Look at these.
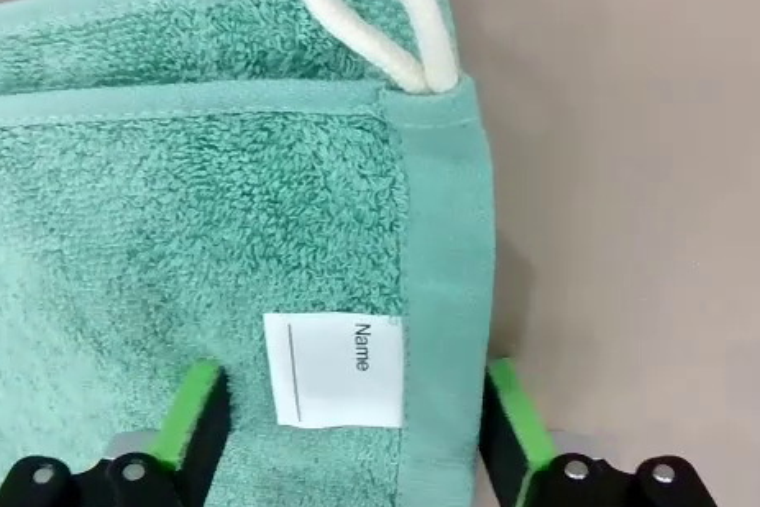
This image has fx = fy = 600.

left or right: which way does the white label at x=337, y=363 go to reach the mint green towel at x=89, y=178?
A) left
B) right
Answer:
A
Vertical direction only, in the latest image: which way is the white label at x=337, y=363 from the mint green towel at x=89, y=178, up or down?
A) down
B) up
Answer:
A
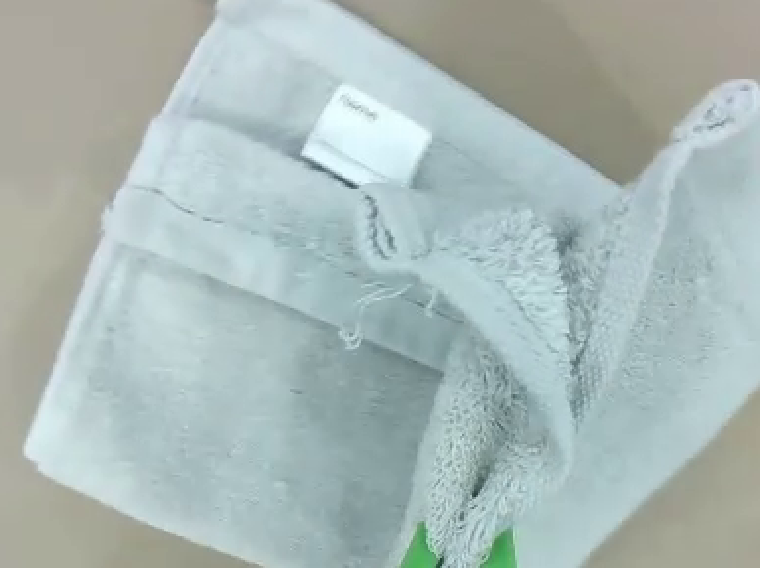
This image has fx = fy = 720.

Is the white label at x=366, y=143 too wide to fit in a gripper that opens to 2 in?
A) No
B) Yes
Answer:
A
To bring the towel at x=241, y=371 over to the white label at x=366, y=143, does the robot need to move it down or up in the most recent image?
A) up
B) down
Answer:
A
